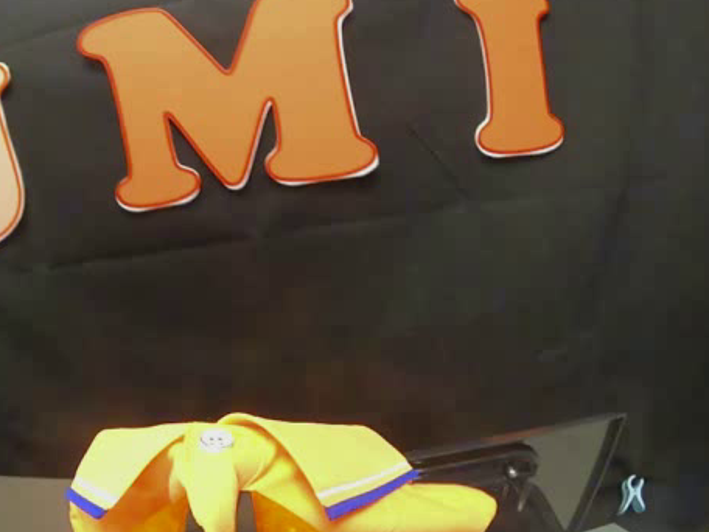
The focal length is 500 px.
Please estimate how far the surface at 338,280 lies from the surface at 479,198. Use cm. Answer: I get 26.5 cm.
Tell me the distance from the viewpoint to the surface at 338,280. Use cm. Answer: Close to 75.6 cm.
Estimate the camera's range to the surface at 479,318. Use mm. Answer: Around 833 mm.
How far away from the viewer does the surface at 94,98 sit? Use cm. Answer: Around 58.0 cm.
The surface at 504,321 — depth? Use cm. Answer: Somewhere near 84.6 cm.
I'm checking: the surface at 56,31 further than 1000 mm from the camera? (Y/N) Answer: N
